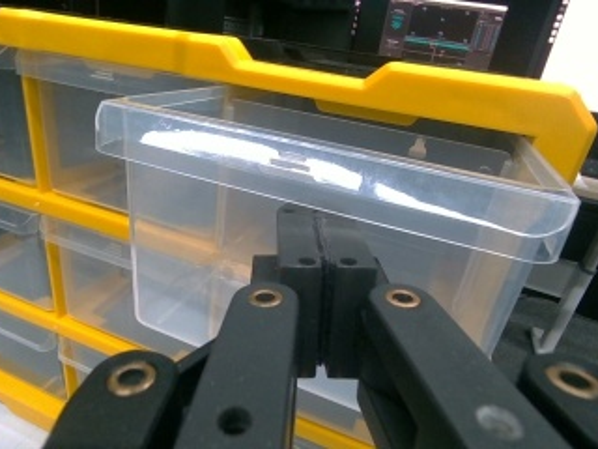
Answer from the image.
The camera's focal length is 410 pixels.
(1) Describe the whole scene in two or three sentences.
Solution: A black robotic gripper is in front of a yellow-framed storage unit with transparent drawers. The drawer nearest the gripper is pulled out, while others are visible to the left. A lit screen can be seen in the background.
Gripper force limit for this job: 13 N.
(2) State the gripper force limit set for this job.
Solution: 13 N
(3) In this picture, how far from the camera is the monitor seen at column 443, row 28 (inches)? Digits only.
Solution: 49.3
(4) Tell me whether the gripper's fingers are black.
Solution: Yes, they are black.
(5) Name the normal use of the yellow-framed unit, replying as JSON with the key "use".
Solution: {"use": "storing and organizing small items"}
